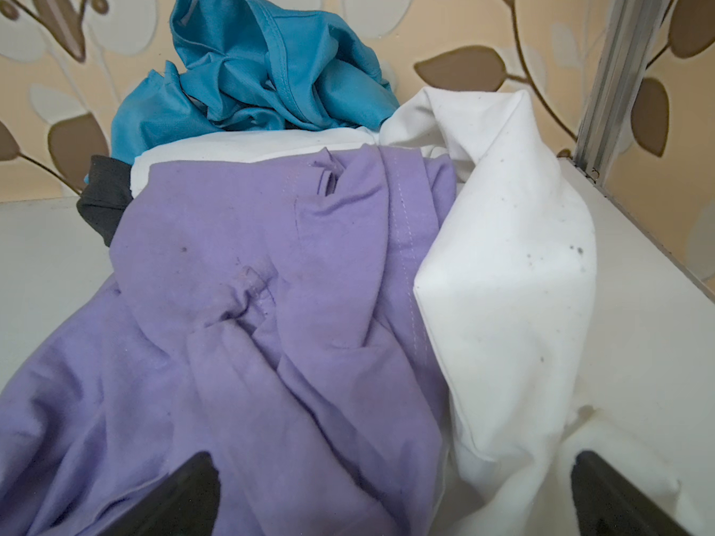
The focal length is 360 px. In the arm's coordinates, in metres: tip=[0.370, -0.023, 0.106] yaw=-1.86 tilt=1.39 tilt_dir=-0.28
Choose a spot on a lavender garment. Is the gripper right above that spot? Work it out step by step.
Lavender garment: at (259, 316)
Spot straight below the gripper: (391, 535)
Gap right in the picture ~ -0.061 m
Gap up in the picture ~ 0.078 m
Picture right, in the arm's axes = (cos(yaw), sin(yaw)) = (cos(-1.86), sin(-1.86)) = (-0.285, -0.958)
Picture up, in the arm's axes = (-sin(yaw), cos(yaw)) = (0.958, -0.285)
Move = gap right * picture right + gap up * picture up = -0.061 * (-0.285, -0.958) + 0.078 * (0.958, -0.285) = (0.092, 0.036) m
Target = tip + move = (0.370, -0.023) + (0.092, 0.036) = (0.462, 0.013) m
Length of the move = sqrt(0.092**2 + 0.036**2) = 0.099 m
Lined up (within 0.02 m)? 0.099 >= 0.02, so no
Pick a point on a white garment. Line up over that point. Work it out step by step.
White garment: at (509, 260)
Spot straight below the gripper: (391, 535)
Gap right in the picture ~ 0.047 m
Gap up in the picture ~ 0.064 m
Picture right, in the arm's axes = (cos(yaw), sin(yaw)) = (cos(-1.86), sin(-1.86)) = (-0.285, -0.958)
Picture up, in the arm's axes = (-sin(yaw), cos(yaw)) = (0.958, -0.285)
Move = gap right * picture right + gap up * picture up = 0.047 * (-0.285, -0.958) + 0.064 * (0.958, -0.285) = (0.048, -0.063) m
Target = tip + move = (0.370, -0.023) + (0.048, -0.063) = (0.418, -0.086) m
Length of the move = sqrt(0.048**2 + (-0.063)**2) = 0.079 m
Lined up to begin with (within 0.02 m)? 0.079 >= 0.02, so no
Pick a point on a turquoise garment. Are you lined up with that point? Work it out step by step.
Turquoise garment: at (259, 78)
Spot straight below the gripper: (391, 535)
Gap right in the picture ~ -0.106 m
Gap up in the picture ~ 0.287 m
Picture right, in the arm's axes = (cos(yaw), sin(yaw)) = (cos(-1.86), sin(-1.86)) = (-0.285, -0.958)
Picture up, in the arm's axes = (-sin(yaw), cos(yaw)) = (0.958, -0.285)
Move = gap right * picture right + gap up * picture up = -0.106 * (-0.285, -0.958) + 0.287 * (0.958, -0.285) = (0.305, 0.020) m
Target = tip + move = (0.370, -0.023) + (0.305, 0.020) = (0.675, -0.003) m
Length of the move = sqrt(0.305**2 + 0.020**2) = 0.306 m
Lined up (within 0.02 m)? 0.306 >= 0.02, so no
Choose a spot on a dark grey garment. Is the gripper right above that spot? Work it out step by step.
Dark grey garment: at (104, 200)
Spot straight below the gripper: (391, 535)
Gap right in the picture ~ -0.211 m
Gap up in the picture ~ 0.197 m
Picture right, in the arm's axes = (cos(yaw), sin(yaw)) = (cos(-1.86), sin(-1.86)) = (-0.285, -0.958)
Picture up, in the arm's axes = (-sin(yaw), cos(yaw)) = (0.958, -0.285)
Move = gap right * picture right + gap up * picture up = -0.211 * (-0.285, -0.958) + 0.197 * (0.958, -0.285) = (0.249, 0.146) m
Target = tip + move = (0.370, -0.023) + (0.249, 0.146) = (0.619, 0.123) m
Length of the move = sqrt(0.249**2 + 0.146**2) = 0.289 m
Lined up (within 0.02 m)? 0.289 >= 0.02, so no
